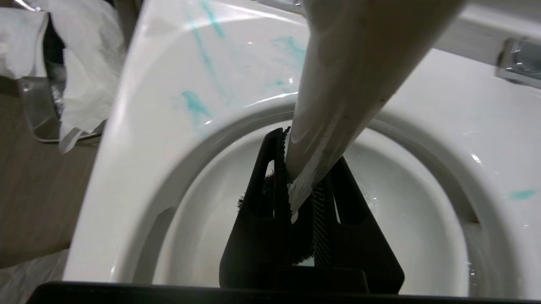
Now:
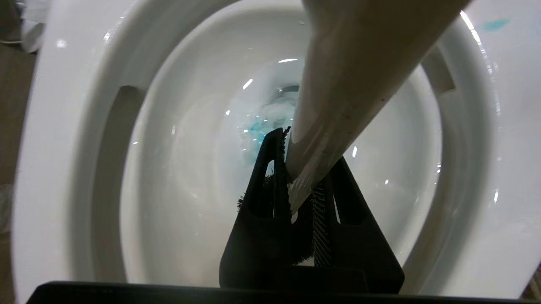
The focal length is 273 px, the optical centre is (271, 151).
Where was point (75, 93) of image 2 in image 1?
[116, 229]
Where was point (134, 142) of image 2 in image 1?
[164, 256]
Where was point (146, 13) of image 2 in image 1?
[186, 155]
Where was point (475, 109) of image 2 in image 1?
[503, 249]
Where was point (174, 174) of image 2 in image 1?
[199, 273]
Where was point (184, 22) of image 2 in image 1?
[216, 149]
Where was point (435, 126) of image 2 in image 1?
[460, 244]
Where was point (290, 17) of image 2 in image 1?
hidden
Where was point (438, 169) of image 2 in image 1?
[466, 288]
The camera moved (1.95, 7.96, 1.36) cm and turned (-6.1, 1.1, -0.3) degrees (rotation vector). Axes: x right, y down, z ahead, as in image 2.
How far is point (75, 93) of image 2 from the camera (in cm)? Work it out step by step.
Match in image 1: (116, 229)
Lens distortion: small
With the camera's turn undone = (116, 229) rotated by (6.1, -1.1, 0.3) degrees = (113, 198)
Disparity in y = 198 - 93 = 105 px
Pixels from centre = 198 - 151 = 47 px
Depth = (focal length × move down - pixels from centre × move ahead) / disparity = (273 × 7.96 - 47 × 1.36) / 105 = (2173.08 - 63.92) / 105 = 2109.16 / 105 = 20.1 cm
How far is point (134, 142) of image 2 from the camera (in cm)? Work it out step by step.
Match in image 1: (164, 256)
Lens distortion: small
With the camera's turn undone = (164, 256) rotated by (6.1, -1.1, 0.3) degrees = (161, 224)
Disparity in y = 224 - 142 = 82 px
Pixels from centre = 224 - 151 = 73 px
Depth = (focal length × move down - pixels from centre × move ahead) / disparity = (273 × 7.96 - 73 × 1.36) / 82 = (2173.08 - 99.28) / 82 = 2073.8 / 82 = 25.3 cm
